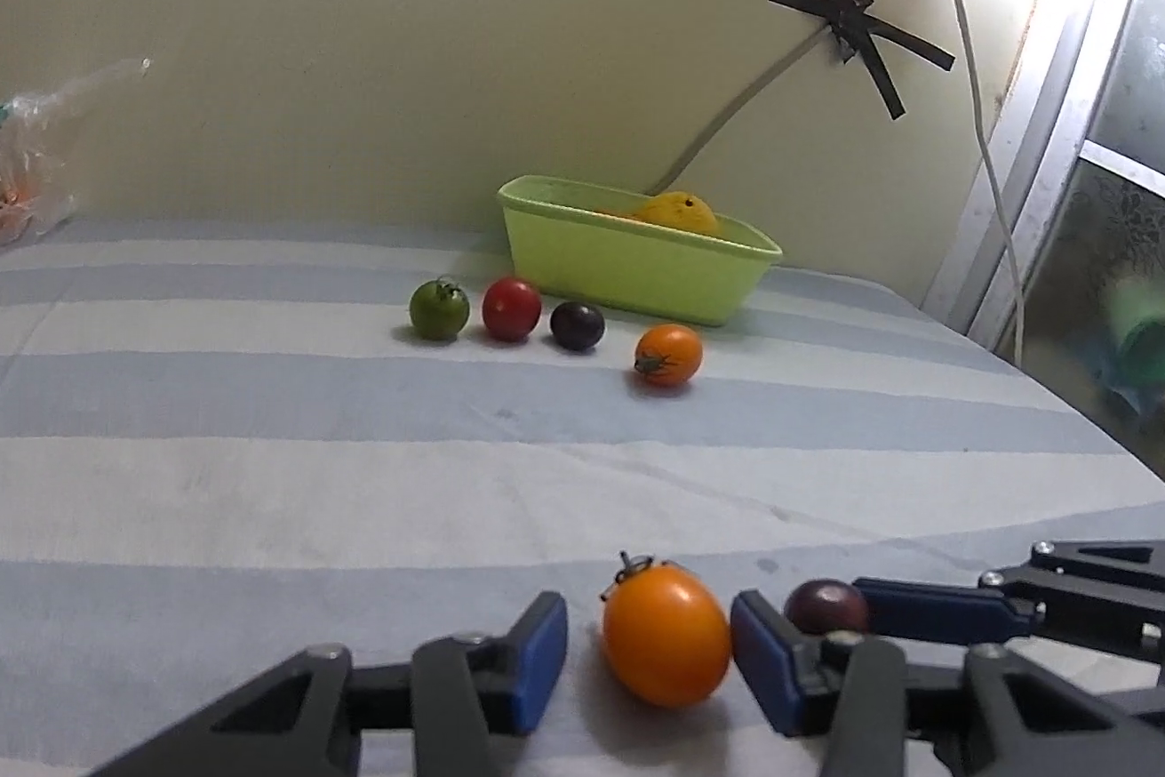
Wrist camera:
Q1. The orange tomato: how wide? [metres]
A1. It's about 0.030 m across.

Q2. distance from camera to the lime-green tub? [metres]
A2. 0.371 m.

Q3. Along the viewing direction, how far away is the yellow fruit? [metres]
A3. 0.445 m or so.

